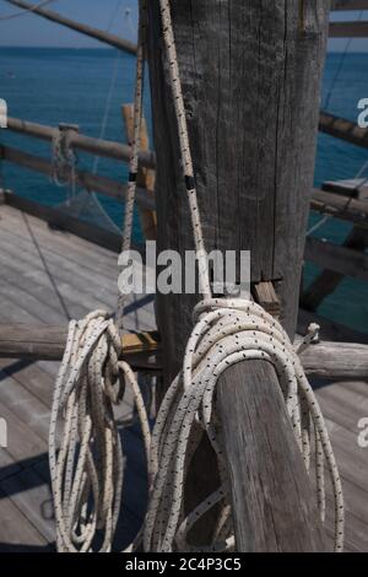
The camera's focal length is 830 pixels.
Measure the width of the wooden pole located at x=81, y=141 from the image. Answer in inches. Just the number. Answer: 3
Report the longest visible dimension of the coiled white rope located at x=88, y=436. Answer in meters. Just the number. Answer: 0.59
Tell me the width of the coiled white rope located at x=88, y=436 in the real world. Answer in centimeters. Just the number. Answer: 24
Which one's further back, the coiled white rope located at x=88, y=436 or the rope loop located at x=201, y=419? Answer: coiled white rope
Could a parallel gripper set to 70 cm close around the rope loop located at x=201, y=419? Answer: Yes.
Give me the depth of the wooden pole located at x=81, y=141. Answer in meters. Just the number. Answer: 5.07
